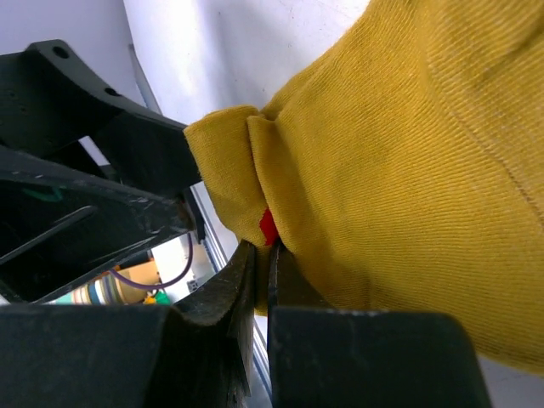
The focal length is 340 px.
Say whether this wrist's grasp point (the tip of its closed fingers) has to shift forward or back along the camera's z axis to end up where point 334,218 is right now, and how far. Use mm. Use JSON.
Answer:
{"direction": "back", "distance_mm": 35}

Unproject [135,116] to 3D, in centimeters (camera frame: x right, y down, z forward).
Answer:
(-7.5, -4.4, 17.3)

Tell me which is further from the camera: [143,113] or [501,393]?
[143,113]

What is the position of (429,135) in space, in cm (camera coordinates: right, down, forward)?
(3.2, -1.4, 7.0)

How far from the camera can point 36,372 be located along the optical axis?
30 millimetres

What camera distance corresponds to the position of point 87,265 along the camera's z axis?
5.53 inches

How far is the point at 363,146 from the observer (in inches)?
3.55

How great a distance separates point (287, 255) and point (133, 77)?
667 millimetres

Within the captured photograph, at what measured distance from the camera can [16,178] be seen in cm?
11.7

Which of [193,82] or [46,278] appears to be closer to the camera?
[46,278]

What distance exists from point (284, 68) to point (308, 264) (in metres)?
0.07

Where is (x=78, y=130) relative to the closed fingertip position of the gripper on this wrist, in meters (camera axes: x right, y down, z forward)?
(-0.108, -0.059, 0.038)

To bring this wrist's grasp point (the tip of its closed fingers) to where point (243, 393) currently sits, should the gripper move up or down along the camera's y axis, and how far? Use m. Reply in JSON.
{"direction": "down", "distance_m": 0.027}

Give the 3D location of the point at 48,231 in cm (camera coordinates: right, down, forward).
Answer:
(-9.2, 1.2, 13.2)

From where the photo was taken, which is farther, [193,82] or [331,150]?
[193,82]

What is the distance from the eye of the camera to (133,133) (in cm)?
17.8

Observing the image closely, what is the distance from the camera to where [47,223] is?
13.4 centimetres

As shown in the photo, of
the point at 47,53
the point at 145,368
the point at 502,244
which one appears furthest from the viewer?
the point at 47,53

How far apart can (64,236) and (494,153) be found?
0.494 ft

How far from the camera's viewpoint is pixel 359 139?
0.09m

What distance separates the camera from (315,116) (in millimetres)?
104

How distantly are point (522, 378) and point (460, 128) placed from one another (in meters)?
0.06

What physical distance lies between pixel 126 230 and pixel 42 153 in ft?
0.27

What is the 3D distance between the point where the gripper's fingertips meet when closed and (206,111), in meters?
0.14

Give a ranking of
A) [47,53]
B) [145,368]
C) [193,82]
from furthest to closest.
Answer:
[193,82], [47,53], [145,368]

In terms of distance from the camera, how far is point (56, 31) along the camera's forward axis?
1.750 ft
